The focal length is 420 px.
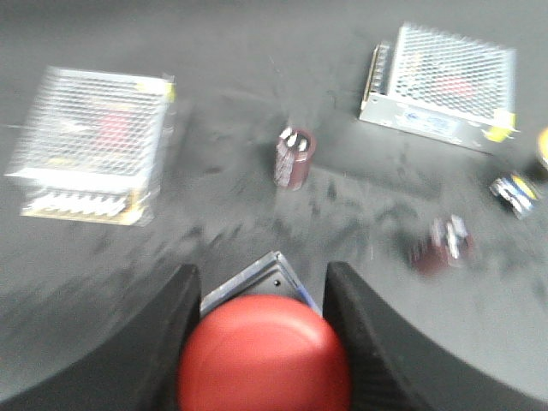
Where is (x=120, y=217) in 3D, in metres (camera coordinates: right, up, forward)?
(-0.118, -0.026, 0.348)

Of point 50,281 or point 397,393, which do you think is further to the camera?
point 50,281

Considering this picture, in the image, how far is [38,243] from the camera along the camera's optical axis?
0.336 meters

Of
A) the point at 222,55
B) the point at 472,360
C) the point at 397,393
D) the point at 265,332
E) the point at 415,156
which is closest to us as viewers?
the point at 397,393

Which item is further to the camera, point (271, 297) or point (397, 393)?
point (271, 297)

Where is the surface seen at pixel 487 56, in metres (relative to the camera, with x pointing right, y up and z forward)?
(0.216, 0.126, 0.410)

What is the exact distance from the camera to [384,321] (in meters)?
0.085

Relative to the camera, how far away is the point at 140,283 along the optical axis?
324mm

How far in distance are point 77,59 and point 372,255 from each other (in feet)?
1.144

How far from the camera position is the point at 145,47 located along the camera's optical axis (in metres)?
0.451

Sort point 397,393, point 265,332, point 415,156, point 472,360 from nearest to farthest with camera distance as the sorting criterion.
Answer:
point 397,393 → point 265,332 → point 472,360 → point 415,156

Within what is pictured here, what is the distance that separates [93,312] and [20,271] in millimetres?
68

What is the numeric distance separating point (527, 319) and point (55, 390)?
35.7cm

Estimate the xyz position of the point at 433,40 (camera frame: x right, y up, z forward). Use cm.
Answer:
(16.6, 14.3, 41.6)

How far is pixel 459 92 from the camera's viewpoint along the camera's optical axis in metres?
0.385

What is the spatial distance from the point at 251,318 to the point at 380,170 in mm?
315

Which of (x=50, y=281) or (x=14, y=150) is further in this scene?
(x=14, y=150)

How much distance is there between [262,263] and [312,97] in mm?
269

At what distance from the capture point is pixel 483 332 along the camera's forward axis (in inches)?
12.51

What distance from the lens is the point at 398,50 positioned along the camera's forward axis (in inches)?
15.98

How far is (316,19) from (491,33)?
20.2 centimetres

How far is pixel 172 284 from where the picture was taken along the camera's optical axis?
106 mm

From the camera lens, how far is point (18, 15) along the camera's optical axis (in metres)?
0.465
